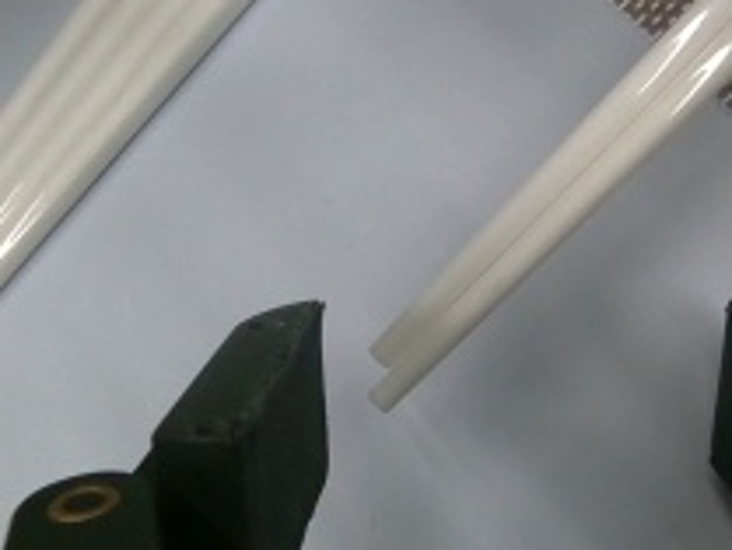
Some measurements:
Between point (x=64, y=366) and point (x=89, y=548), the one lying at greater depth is point (x=64, y=366).
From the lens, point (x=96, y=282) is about 16.0 cm away.
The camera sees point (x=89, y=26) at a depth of 16.2 cm.
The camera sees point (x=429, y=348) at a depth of 9.0 cm.
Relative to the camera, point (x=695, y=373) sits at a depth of 10.8 cm.
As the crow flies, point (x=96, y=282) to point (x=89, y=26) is 5.1 cm.
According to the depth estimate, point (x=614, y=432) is 11.2 cm from the camera.
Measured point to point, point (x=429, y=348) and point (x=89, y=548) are 4.2 cm apart.
